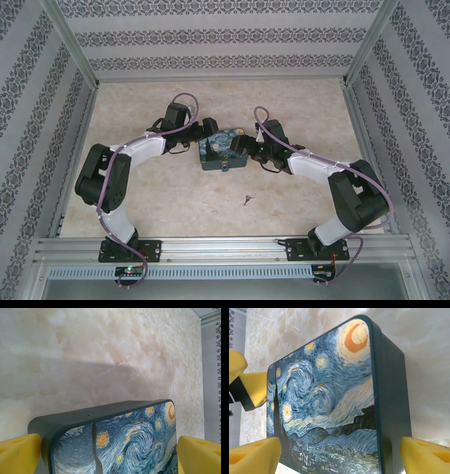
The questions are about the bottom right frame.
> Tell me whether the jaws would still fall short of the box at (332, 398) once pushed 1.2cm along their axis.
Yes
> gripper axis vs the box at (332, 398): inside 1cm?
No
